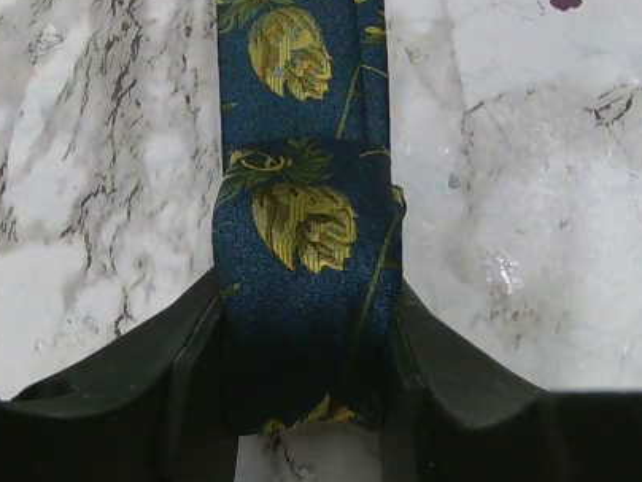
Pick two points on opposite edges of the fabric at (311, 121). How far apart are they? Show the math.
True span ≈ 4.1 cm
Endpoints: (224, 123), (389, 120)
Apparent span = √((389 − 224)² + (123 − 120)²) = 165 px
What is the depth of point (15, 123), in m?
0.164
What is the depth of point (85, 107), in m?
0.164
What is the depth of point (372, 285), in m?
0.111
